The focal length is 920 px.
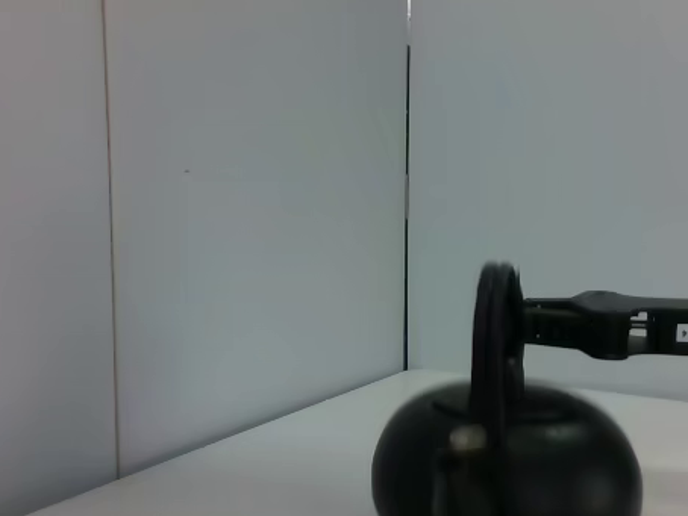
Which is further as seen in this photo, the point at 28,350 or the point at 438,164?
the point at 438,164

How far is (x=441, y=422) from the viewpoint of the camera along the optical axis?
1.466ft

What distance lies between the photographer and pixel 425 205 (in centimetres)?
95.8

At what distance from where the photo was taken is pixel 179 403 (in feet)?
2.273

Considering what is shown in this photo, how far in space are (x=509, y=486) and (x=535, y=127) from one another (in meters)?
0.542

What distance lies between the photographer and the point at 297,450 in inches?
27.48

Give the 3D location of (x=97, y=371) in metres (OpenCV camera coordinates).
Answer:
(-0.169, 0.078, 0.624)

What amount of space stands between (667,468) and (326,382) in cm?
31.6

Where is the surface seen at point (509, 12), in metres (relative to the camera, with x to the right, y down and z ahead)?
(0.156, -0.232, 0.896)

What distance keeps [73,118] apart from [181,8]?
0.132 metres

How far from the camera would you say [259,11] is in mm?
746

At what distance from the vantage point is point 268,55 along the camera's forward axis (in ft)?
2.490

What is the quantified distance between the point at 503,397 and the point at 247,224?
35.6 centimetres

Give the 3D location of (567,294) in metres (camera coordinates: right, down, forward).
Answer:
(0.212, 0.035, 0.894)

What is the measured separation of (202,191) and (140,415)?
17.5 cm

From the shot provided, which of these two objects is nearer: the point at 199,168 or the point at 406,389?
the point at 199,168

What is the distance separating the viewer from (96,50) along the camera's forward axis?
0.606 m

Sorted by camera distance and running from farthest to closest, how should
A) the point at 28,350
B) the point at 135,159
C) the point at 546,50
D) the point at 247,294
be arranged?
the point at 546,50, the point at 247,294, the point at 135,159, the point at 28,350

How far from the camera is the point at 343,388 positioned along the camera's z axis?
0.882 metres

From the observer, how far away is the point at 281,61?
773mm

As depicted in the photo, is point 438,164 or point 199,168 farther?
point 438,164

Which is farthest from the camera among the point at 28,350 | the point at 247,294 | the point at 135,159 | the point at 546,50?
the point at 546,50

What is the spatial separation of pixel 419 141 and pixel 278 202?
0.756 ft
